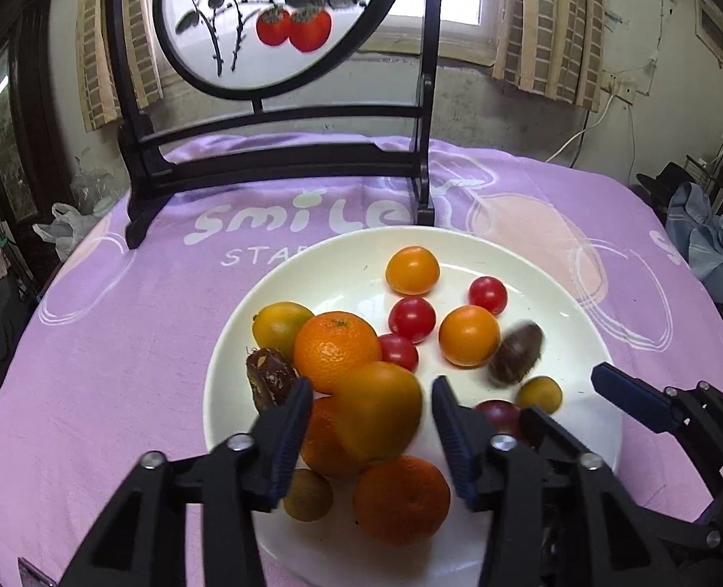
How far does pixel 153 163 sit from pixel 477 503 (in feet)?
1.485

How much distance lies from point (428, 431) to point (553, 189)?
0.357 meters

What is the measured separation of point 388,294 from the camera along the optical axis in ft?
0.745

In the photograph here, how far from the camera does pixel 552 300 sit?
20.1cm

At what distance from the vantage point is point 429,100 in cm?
24.5

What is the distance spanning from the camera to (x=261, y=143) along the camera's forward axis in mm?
403

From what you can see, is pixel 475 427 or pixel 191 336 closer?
pixel 475 427

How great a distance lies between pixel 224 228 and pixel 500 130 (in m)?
0.904

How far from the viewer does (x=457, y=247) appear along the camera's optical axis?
0.237m

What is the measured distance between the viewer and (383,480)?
11.2cm

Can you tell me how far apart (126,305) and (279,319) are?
183mm

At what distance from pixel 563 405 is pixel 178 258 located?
35.3 centimetres

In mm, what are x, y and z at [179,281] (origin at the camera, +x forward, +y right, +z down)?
(246, -166, -13)

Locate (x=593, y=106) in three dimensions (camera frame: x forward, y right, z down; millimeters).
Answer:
(552, 640, -540)

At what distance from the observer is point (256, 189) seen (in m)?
0.339

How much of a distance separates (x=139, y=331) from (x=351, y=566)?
0.764 feet

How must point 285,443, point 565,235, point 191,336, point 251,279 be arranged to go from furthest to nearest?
point 565,235 → point 251,279 → point 191,336 → point 285,443

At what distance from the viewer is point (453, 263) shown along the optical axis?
237 mm

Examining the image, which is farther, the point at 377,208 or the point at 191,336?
the point at 377,208

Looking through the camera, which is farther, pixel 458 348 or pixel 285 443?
pixel 458 348

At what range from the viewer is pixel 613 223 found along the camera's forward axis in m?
0.300

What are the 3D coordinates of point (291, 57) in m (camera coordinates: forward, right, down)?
(0.213, -0.065, -0.215)

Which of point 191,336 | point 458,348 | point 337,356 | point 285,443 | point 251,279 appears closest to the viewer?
point 285,443
